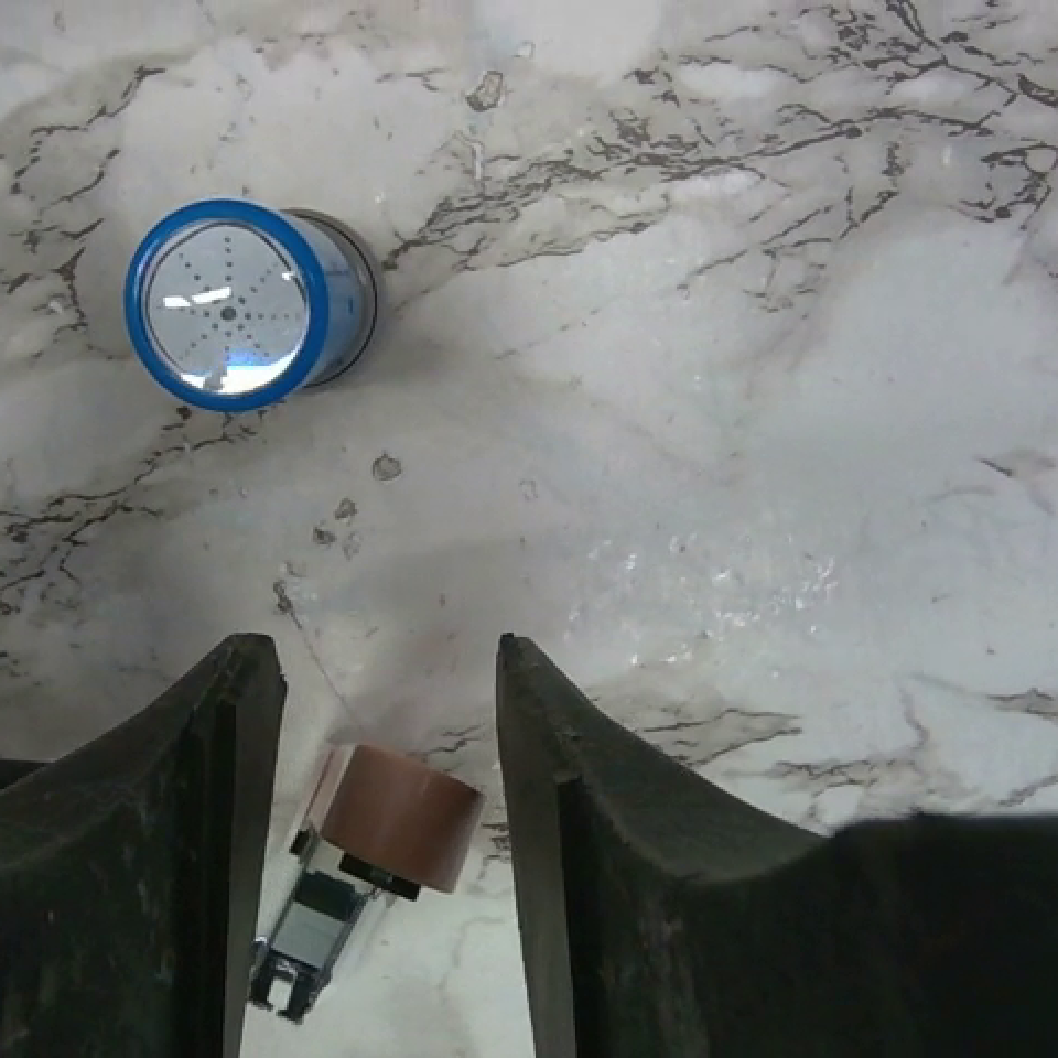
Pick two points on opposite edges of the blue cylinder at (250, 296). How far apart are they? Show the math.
Actual size ~ 2.6 cm
Endpoints: (250, 203), (250, 408)
Size in pixels = 408 - 203 = 205 px
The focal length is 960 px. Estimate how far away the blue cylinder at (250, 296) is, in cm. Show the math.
Depth = focal length * actual size / size in pixels = 960 * 2.6 / 205 = 12.2 cm
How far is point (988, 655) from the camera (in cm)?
19.4
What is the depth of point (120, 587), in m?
0.20
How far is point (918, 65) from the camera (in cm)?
17.0
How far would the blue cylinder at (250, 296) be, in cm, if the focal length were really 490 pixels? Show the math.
Depth = focal length * actual size / size in pixels = 490 * 2.6 / 205 = 6.2 cm
